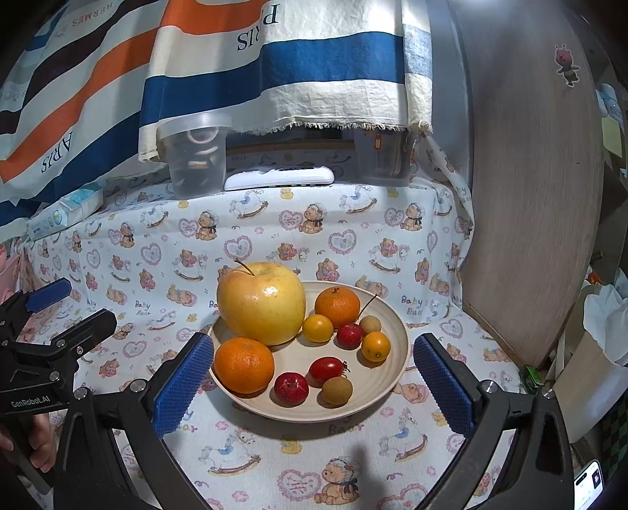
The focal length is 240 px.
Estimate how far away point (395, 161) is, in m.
0.272
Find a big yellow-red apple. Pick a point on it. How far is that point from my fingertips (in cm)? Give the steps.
Where the fingertips would meet: pixel (316, 330), depth ≈ 12.9 cm
Big yellow-red apple: pixel (262, 305), depth ≈ 20.1 cm
Forward = object depth - fingertip depth = 20.1 - 12.9 = 7.2 cm
Right of the fingertips ≈ -4.5 cm
Down from the fingertips ≈ -0.1 cm
Straight-line distance = √(forward² + right² + down²) = √(7.2² + (-4.5)² + (-0.1)²) = 8.5 cm
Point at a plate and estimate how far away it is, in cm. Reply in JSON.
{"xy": [373, 381], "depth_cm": 18.8}
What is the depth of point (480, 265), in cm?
27.5
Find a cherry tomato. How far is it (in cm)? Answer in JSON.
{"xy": [328, 367], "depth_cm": 18.5}
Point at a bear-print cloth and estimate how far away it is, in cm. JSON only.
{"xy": [149, 259], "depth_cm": 28.2}
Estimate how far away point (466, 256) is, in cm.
29.5
